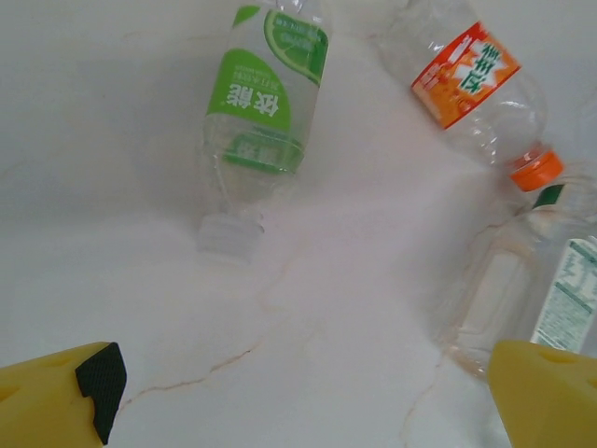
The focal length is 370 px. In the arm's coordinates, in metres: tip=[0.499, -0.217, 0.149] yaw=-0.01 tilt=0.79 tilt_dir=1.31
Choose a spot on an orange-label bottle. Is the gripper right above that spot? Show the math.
Orange-label bottle: pixel (471, 80)
Going straight down, the gripper lands at: (252, 349)
Error right in the image ≈ 0.124 m
Error up in the image ≈ 0.156 m
Image right, in the arm's axes = (cos(yaw), sin(yaw)) = (cos(-0.01), sin(-0.01)) = (1.000, -0.010)
Image up, in the arm's axes = (-sin(yaw), cos(yaw)) = (0.010, 1.000)
Move = error right × image right + error up × image up = 0.124 × (1.000, -0.010) + 0.156 × (0.010, 1.000) = (0.126, 0.155) m
Target = tip + move = (0.499, -0.217) + (0.126, 0.155) = (0.625, -0.062) m
Distance to move = √(0.126² + 0.155²) = 0.200 m
Lined up (within 0.02 m)? 0.200 ≥ 0.02, so no
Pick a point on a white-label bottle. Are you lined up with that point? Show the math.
White-label bottle: pixel (550, 288)
Going straight down, the gripper lands at: (252, 349)
Error right in the image ≈ 0.153 m
Error up in the image ≈ 0.030 m
Image right, in the arm's axes = (cos(yaw), sin(yaw)) = (cos(-0.01), sin(-0.01)) = (1.000, -0.010)
Image up, in the arm's axes = (-sin(yaw), cos(yaw)) = (0.010, 1.000)
Move = error right × image right + error up × image up = 0.153 × (1.000, -0.010) + 0.030 × (0.010, 1.000) = (0.153, 0.028) m
Target = tip + move = (0.499, -0.217) + (0.153, 0.028) = (0.652, -0.189) m
Distance to move = √(0.153² + 0.028²) = 0.156 m
Lined up (within 0.02 m)? 0.156 ≥ 0.02, so no
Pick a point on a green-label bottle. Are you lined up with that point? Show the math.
Green-label bottle: pixel (261, 102)
Going straight down, the gripper lands at: (252, 349)
Error right in the image ≈ -0.006 m (measured in the arm's xy plane; from this camera angle, the point appears right of the landing spot)
Error up in the image ≈ 0.119 m
Image right, in the arm's axes = (cos(yaw), sin(yaw)) = (cos(-0.01), sin(-0.01)) = (1.000, -0.010)
Image up, in the arm's axes = (-sin(yaw), cos(yaw)) = (0.010, 1.000)
Move = error right × image right + error up × image up = -0.006 × (1.000, -0.010) + 0.119 × (0.010, 1.000) = (-0.005, 0.119) m
Target = tip + move = (0.499, -0.217) + (-0.005, 0.119) = (0.494, -0.098) m
Distance to move = √((-0.005)² + 0.119²) = 0.119 m
Lined up (within 0.02 m)? 0.119 ≥ 0.02, so no
